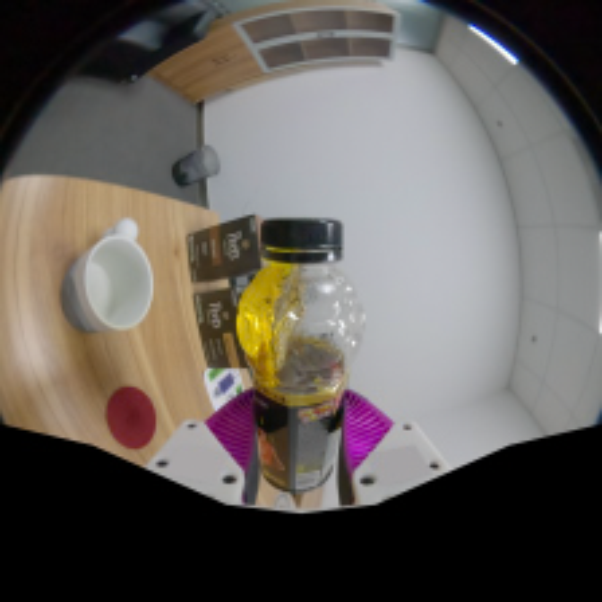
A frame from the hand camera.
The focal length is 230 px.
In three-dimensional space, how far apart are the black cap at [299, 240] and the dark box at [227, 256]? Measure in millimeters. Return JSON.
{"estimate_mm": 334}
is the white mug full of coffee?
no, it looks empty
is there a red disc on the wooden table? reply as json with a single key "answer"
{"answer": "yes"}
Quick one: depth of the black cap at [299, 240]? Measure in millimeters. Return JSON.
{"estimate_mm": 90}
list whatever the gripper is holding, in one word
bottle
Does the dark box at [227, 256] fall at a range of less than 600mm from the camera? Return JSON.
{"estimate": true}
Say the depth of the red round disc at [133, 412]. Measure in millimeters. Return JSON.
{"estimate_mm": 217}
